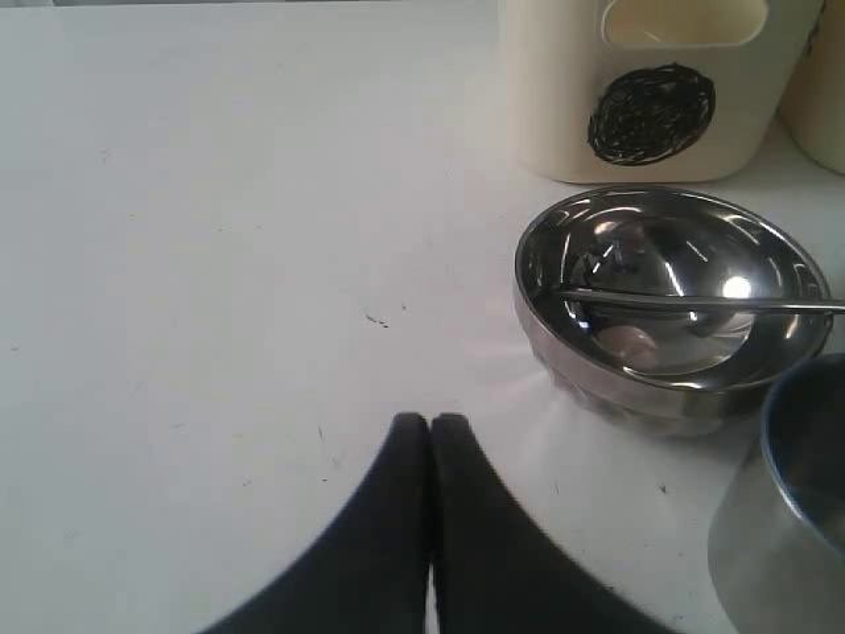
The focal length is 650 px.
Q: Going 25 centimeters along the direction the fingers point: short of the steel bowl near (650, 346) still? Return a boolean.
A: false
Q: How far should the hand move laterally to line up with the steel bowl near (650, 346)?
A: right: 9.2 centimeters
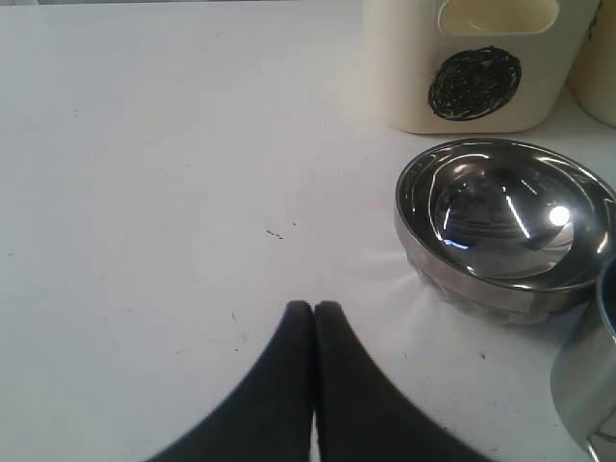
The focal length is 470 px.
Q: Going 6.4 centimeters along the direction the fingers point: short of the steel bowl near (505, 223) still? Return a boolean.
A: true
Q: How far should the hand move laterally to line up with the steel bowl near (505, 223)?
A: right: 10.8 centimeters
